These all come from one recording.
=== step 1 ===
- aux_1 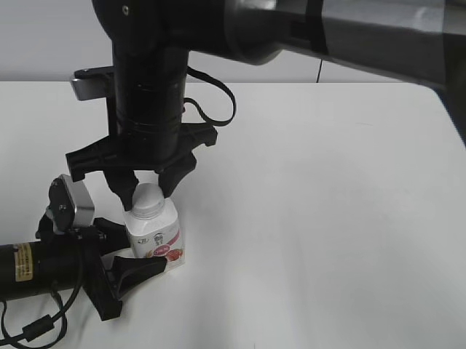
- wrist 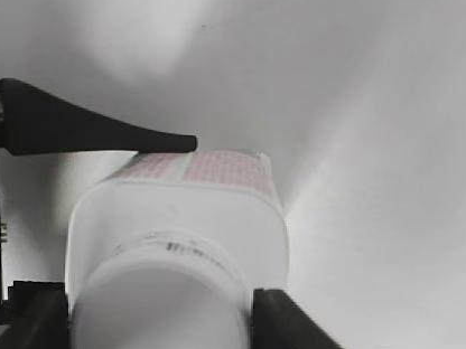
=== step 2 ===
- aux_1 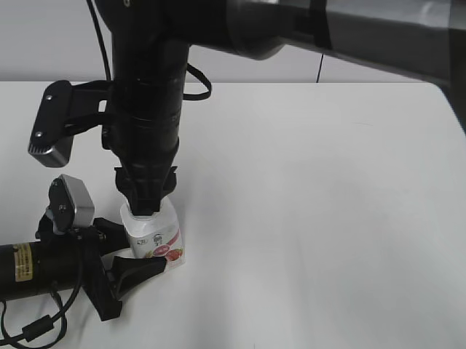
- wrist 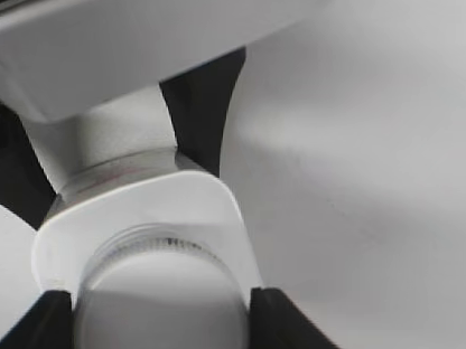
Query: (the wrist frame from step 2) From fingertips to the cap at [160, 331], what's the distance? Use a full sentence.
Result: The separation between the fingertips and the cap at [160, 331] measures 4 mm.
